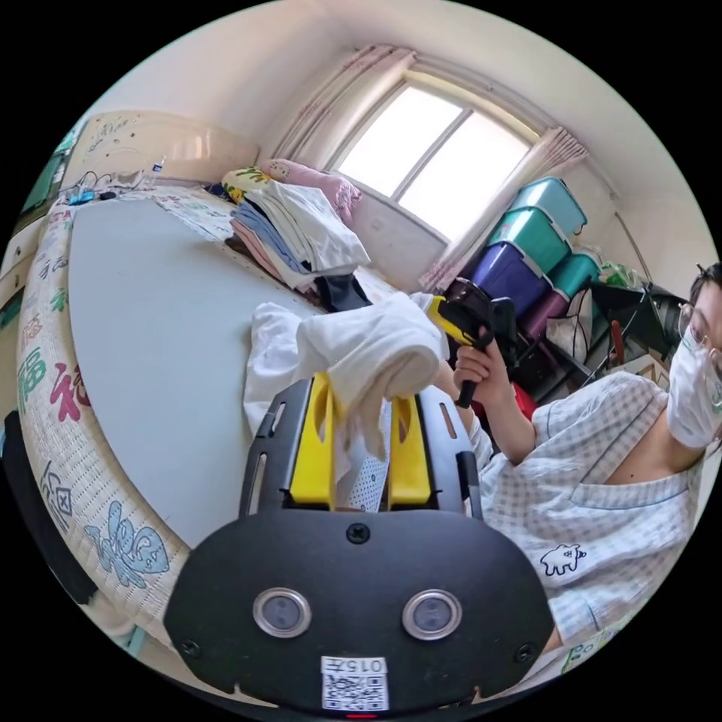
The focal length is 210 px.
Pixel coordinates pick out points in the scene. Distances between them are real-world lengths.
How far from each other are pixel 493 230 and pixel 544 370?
111.9 cm

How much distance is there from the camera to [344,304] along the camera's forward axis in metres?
0.674

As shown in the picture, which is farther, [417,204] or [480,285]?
[417,204]

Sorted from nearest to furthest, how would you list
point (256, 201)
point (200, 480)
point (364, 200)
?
1. point (200, 480)
2. point (256, 201)
3. point (364, 200)

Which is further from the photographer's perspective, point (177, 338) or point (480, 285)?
point (480, 285)

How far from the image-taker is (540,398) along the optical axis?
3.813ft

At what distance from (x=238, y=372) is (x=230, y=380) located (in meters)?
0.019

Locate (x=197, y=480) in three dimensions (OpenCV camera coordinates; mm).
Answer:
(-164, 110, 151)

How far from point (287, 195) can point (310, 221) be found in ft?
0.482

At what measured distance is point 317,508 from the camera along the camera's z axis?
0.060 meters

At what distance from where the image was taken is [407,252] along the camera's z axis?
5.629 ft

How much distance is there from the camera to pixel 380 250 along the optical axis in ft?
5.755

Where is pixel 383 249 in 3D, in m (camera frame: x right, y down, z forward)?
(0.176, -1.086, 1.746)

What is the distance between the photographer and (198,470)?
0.520ft

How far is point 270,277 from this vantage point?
57.4 cm

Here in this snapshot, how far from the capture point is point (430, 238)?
1.630 metres

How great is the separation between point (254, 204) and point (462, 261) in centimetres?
147.3

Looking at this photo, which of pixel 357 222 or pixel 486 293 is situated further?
pixel 357 222

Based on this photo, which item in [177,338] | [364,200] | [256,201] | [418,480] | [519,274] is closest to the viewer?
[418,480]

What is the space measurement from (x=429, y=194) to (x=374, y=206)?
0.569 m

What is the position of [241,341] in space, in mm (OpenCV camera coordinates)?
(-204, -45, 314)

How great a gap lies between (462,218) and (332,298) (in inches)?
73.50

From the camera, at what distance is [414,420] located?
8.7 centimetres
